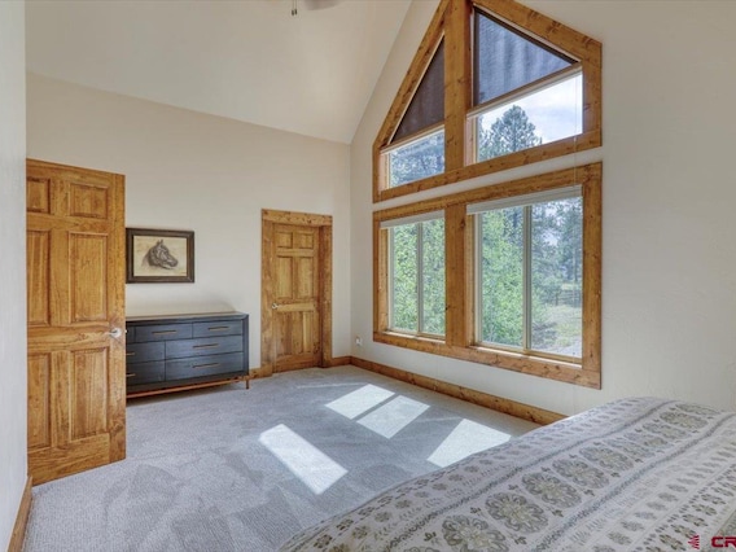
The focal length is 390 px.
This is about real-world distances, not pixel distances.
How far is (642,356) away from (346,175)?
4.62 metres

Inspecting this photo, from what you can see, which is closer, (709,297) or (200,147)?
(709,297)

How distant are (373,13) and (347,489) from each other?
208 inches

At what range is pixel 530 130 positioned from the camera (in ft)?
12.9

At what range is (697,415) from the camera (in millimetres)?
1680

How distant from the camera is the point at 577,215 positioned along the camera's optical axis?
3.59 metres

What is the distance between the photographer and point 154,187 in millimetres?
4606

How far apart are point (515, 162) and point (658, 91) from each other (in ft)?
3.97

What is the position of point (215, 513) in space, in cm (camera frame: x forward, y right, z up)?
(223, -88, -138)

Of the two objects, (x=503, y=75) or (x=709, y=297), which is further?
(x=503, y=75)

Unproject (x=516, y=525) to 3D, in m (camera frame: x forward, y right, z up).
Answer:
(0.91, 0.34, -0.57)

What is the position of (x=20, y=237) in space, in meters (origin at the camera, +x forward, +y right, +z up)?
(2.08, -1.91, 0.21)

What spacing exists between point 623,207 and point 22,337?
14.0 feet

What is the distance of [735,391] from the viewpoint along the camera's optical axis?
2679 mm

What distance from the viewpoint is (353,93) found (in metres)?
5.69

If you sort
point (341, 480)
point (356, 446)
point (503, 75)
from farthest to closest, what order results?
point (503, 75) > point (356, 446) > point (341, 480)

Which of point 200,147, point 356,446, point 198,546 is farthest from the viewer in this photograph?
point 200,147

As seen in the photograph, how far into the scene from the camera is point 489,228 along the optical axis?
14.3 ft

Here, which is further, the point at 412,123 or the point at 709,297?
the point at 412,123

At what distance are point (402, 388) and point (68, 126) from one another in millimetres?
4799

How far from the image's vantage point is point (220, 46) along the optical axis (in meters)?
4.51

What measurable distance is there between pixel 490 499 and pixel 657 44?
11.8 feet

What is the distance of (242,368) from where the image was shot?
4735 millimetres
